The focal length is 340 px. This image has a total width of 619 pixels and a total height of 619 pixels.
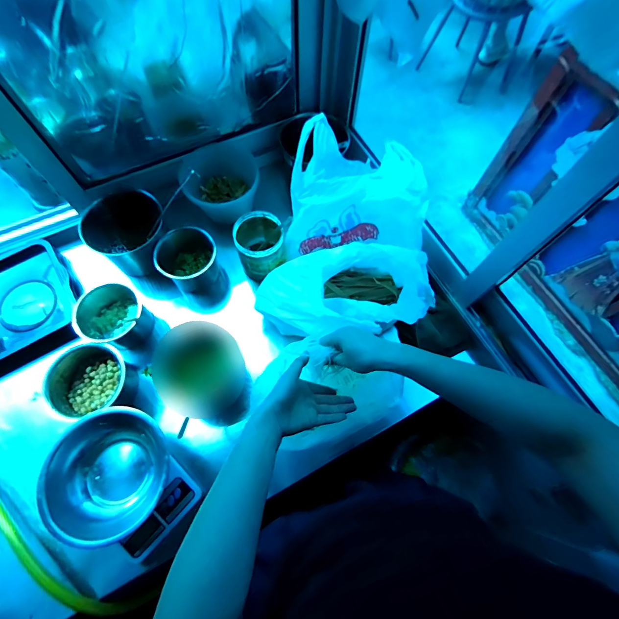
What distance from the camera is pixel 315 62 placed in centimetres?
69.5

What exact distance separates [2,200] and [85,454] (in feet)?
2.62

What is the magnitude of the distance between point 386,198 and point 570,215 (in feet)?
0.83

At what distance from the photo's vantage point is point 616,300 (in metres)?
1.28

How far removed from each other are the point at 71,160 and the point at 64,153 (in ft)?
0.06

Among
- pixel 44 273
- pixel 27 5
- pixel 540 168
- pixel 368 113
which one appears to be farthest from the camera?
pixel 368 113

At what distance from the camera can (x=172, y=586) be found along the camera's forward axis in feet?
0.91

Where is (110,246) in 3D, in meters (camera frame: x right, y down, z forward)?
(-0.413, -0.132, 0.700)

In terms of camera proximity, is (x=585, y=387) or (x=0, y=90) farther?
(x=585, y=387)

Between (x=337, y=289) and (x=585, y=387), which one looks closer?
(x=337, y=289)

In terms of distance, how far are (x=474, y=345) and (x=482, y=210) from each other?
1.25 meters

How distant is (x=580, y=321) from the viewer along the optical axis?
143.2 centimetres

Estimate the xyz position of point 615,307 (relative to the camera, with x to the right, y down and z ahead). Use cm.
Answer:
(117.4, -0.7, 129.2)

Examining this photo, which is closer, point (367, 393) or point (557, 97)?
point (367, 393)

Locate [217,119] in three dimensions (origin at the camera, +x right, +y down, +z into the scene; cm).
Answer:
(-22.3, -46.0, 81.5)

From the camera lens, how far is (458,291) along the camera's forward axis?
0.68 metres

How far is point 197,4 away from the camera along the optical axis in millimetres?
767

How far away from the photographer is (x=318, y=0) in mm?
604

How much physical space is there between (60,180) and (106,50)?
521 millimetres

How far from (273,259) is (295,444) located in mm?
343

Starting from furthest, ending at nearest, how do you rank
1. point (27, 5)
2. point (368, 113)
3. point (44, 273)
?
1. point (368, 113)
2. point (27, 5)
3. point (44, 273)

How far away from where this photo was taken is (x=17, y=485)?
1.922ft

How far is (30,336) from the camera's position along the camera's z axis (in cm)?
66.7
